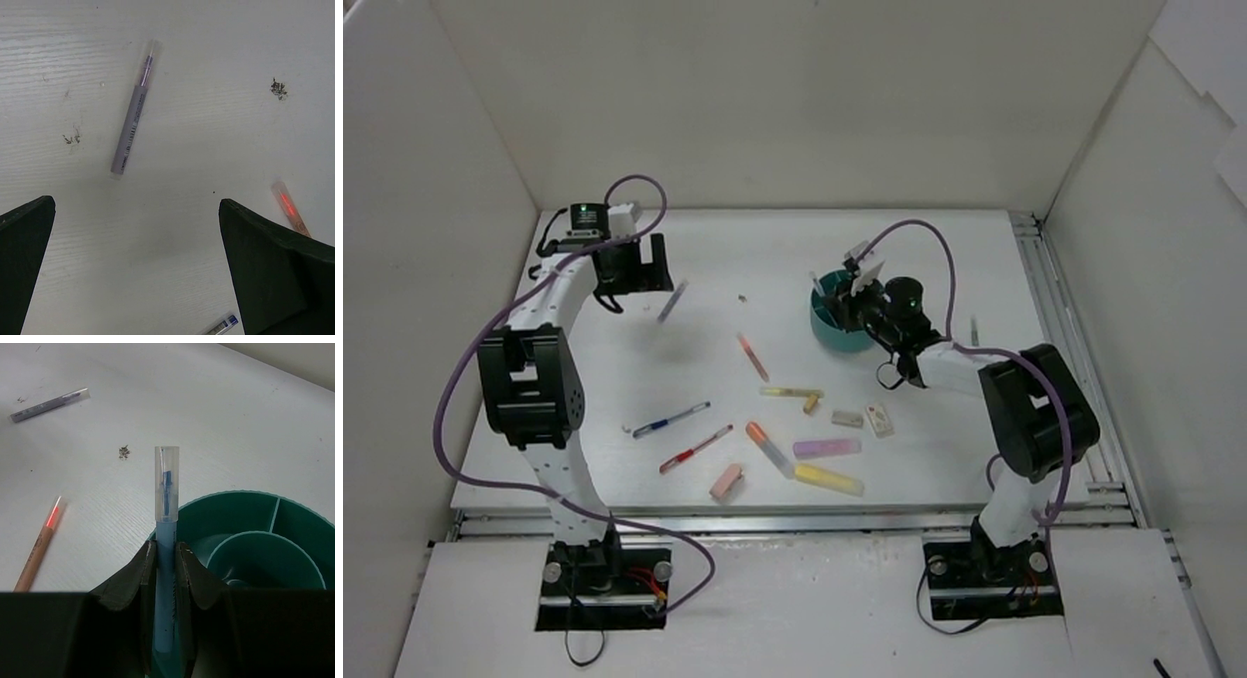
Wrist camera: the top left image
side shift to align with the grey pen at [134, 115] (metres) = 0.004 left
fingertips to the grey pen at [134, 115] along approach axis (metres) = 0.101
